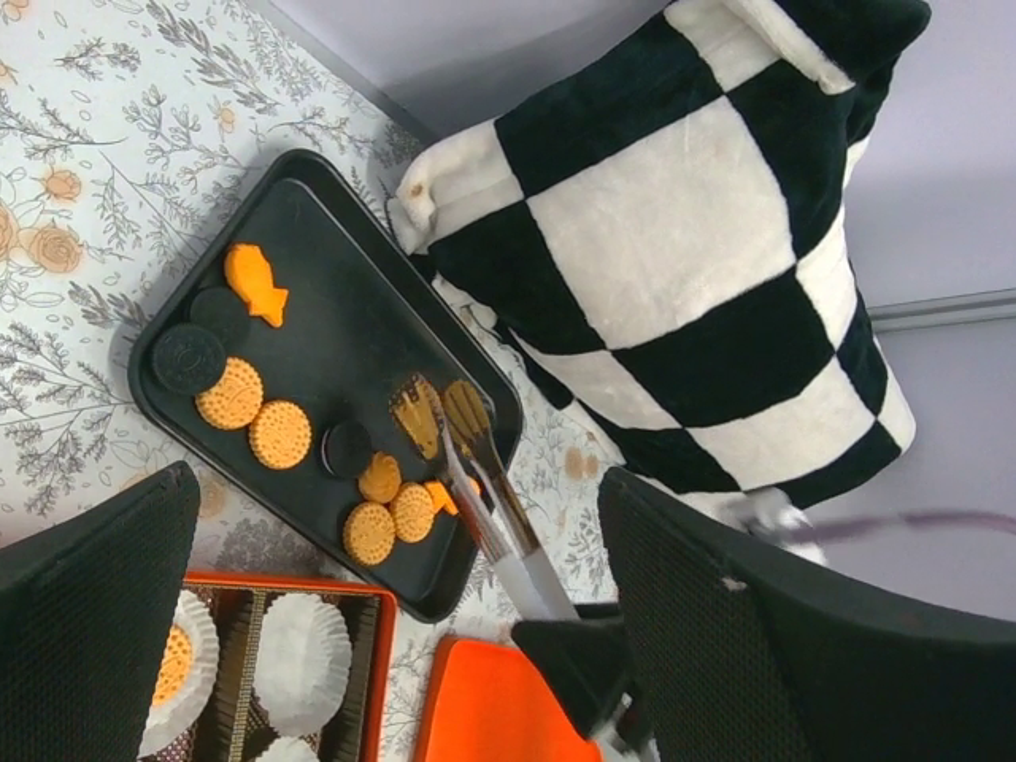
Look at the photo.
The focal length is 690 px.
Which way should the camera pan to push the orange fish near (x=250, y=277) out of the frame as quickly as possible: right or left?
right
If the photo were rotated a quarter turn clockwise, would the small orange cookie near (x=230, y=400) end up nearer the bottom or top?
top
